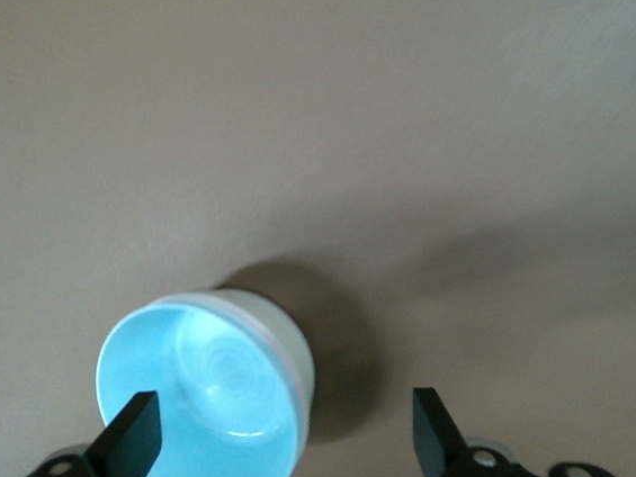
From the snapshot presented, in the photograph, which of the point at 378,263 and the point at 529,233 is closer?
the point at 529,233

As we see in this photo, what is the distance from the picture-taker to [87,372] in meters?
0.321

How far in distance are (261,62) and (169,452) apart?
0.229 m

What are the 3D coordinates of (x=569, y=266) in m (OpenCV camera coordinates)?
(0.120, 0.013, 0.208)

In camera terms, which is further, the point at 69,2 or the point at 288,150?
the point at 69,2

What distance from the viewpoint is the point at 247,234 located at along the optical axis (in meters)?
0.259

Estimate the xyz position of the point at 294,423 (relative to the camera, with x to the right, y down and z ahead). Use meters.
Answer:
(-0.011, 0.087, 0.204)

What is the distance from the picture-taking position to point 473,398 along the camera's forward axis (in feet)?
0.767

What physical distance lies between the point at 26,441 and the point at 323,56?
0.384 metres

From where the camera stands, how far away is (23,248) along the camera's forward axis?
1.045ft

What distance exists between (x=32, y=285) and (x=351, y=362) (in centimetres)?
24.6

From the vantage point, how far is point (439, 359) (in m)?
0.236

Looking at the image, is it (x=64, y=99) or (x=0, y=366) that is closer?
(x=64, y=99)

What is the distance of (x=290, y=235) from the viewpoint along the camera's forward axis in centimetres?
25.0

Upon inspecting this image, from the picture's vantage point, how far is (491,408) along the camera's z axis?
232 mm

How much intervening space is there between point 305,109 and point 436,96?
68 millimetres

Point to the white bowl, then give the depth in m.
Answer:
[293,349], 0.230 m

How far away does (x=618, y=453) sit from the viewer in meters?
0.215
